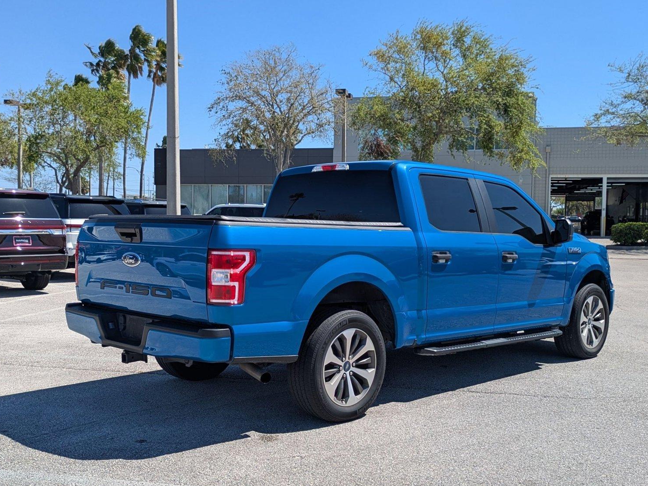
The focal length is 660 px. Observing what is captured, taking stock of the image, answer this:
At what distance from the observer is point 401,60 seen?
28.8 metres

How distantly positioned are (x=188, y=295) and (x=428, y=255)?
2.05m

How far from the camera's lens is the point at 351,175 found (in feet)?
19.3

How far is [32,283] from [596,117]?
92.2ft

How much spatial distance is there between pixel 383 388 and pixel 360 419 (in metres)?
0.96

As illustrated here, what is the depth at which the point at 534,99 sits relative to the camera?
103 feet

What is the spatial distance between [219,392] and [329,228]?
1967 millimetres

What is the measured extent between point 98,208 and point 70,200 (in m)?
0.60

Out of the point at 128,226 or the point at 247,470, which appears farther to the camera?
the point at 128,226

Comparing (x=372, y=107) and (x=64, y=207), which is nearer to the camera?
(x=64, y=207)

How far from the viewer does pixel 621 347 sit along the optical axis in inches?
315

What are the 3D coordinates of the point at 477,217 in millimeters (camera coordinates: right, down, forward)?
(1412, -230, 6091)

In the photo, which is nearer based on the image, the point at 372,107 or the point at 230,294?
the point at 230,294

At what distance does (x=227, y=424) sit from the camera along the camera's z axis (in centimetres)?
486

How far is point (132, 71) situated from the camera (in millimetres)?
51731

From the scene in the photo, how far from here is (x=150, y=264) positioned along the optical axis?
4616 mm

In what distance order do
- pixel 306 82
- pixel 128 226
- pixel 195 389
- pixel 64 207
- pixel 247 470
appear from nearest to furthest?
pixel 247 470, pixel 128 226, pixel 195 389, pixel 64 207, pixel 306 82

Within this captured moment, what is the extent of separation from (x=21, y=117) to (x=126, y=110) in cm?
523

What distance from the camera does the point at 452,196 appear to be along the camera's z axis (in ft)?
19.4

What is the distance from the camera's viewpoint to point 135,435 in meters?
4.56

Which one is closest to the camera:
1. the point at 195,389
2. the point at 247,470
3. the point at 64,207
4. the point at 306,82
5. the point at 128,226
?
the point at 247,470

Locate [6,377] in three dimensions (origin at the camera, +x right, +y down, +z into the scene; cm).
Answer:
(-298, 126, 615)

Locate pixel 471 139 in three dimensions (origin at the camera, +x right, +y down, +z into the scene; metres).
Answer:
(6.91, -4.85, 31.07)
